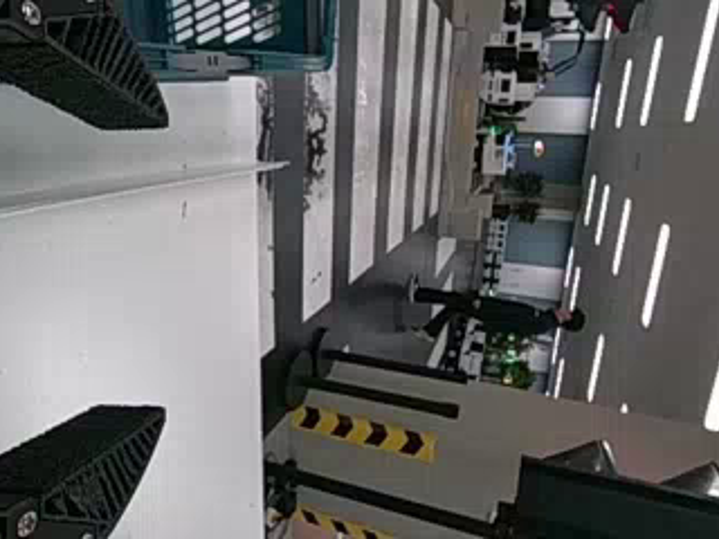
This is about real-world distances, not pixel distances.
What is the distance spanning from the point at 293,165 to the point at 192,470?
1932mm

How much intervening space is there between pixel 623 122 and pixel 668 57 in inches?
100.52

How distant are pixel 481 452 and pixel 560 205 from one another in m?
11.610

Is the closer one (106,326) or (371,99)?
(106,326)

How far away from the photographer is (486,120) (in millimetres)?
9099

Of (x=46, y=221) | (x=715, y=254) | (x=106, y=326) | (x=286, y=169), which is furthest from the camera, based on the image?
(x=715, y=254)

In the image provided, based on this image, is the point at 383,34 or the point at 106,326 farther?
the point at 383,34

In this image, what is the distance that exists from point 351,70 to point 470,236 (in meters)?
4.239

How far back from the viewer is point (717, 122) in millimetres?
4575

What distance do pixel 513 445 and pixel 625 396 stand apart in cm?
469.9

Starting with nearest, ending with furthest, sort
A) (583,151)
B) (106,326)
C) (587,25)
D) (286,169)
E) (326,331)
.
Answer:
(106,326) → (286,169) → (326,331) → (587,25) → (583,151)

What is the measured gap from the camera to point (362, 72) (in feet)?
10.066

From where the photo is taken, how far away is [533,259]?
13163 mm

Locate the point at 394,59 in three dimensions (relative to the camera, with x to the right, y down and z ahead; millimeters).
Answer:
(259, -1581, 3651)

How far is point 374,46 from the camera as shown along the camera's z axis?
3216 millimetres

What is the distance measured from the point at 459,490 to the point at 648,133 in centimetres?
677.1

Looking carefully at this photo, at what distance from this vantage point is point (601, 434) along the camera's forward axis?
264.3 centimetres

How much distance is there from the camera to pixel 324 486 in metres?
1.758

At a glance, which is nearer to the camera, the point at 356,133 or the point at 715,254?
the point at 356,133

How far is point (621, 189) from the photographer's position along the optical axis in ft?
27.860

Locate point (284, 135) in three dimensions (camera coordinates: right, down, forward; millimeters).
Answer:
(-345, -611, 2213)

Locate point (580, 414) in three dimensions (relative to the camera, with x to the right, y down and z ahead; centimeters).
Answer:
(127.3, 83.6, 282.6)

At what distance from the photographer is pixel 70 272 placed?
1.190ft
